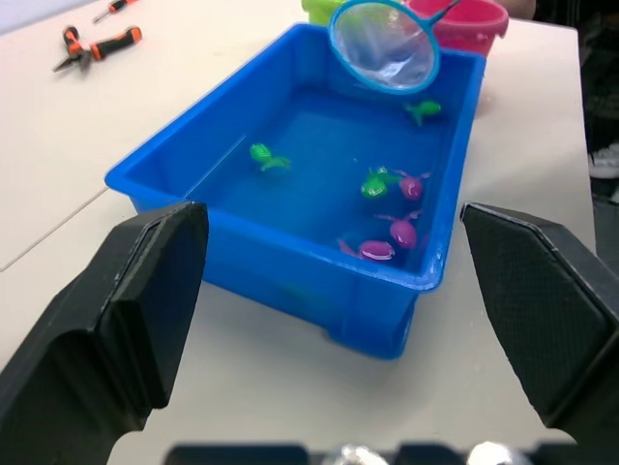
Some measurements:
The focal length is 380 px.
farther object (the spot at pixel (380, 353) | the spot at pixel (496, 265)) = The spot at pixel (380, 353)
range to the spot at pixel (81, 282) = 60mm
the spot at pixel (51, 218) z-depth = 305mm
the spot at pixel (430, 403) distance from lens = 204mm
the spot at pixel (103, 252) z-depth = 66mm
